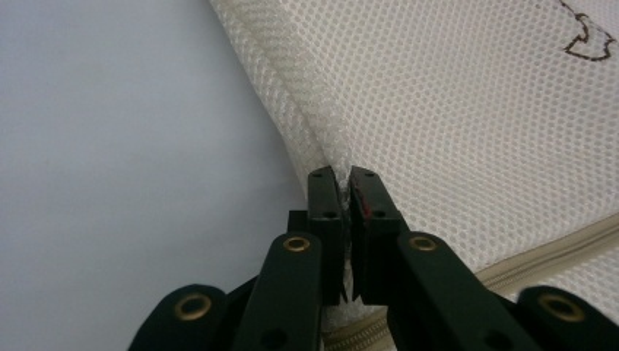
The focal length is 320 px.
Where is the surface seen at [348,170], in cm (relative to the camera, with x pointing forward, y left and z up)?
(11.1, -1.4, 0.2)

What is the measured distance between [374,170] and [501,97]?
10.0 cm

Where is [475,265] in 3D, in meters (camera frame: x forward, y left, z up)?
(0.123, -0.065, -0.035)

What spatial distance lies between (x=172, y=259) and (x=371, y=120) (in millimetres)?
109

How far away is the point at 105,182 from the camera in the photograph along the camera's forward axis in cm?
12.0

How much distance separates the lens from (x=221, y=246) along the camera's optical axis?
11.9 centimetres

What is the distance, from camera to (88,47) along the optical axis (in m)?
0.14

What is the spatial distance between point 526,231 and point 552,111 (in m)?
0.09

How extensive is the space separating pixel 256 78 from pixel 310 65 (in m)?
0.02

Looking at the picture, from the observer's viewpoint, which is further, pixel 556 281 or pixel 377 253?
pixel 556 281

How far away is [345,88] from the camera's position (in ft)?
0.54

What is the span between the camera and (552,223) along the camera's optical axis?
0.14 m

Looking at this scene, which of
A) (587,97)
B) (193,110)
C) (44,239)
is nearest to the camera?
(44,239)

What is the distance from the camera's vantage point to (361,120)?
158mm

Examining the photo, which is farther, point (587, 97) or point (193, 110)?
point (587, 97)

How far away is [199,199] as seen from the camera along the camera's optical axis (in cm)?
12.4

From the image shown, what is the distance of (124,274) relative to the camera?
10.9 centimetres

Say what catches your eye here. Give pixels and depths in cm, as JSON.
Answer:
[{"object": "zipper", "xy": [555, 247], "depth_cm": 13.7}]
